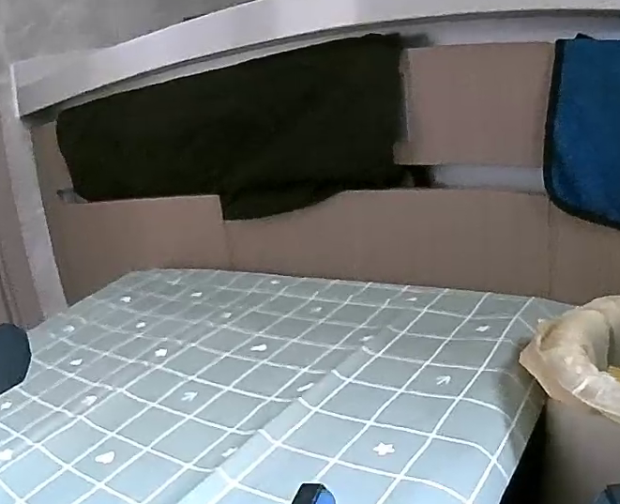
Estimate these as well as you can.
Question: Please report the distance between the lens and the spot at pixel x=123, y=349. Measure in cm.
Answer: The spot at pixel x=123, y=349 sits about 59.3 cm away.

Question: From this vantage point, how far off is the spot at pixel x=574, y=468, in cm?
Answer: 34.7 cm.

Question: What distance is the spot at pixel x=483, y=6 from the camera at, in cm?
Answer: I'd say 49.8 cm.

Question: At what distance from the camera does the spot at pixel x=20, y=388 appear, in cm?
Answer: Depth: 53.9 cm.

